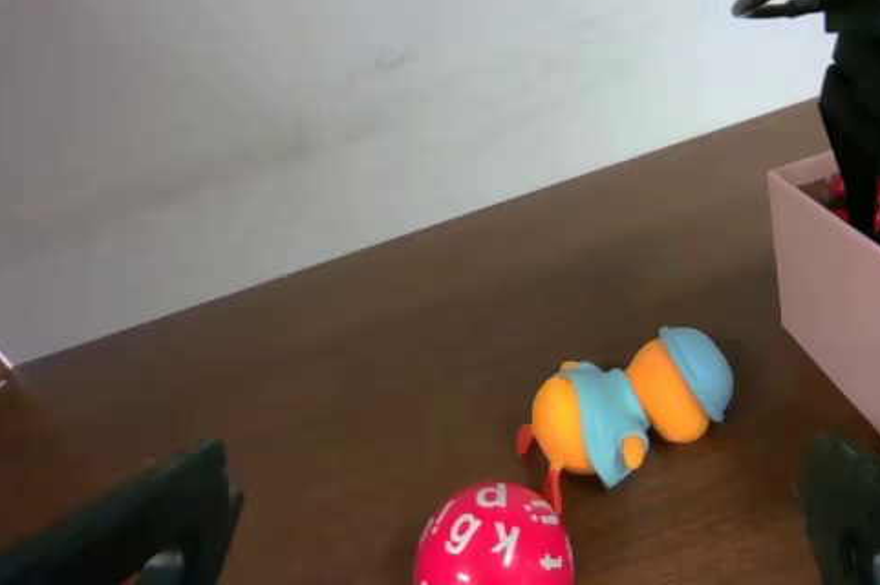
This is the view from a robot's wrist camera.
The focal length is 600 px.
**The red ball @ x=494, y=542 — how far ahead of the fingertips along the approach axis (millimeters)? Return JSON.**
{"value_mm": 75}

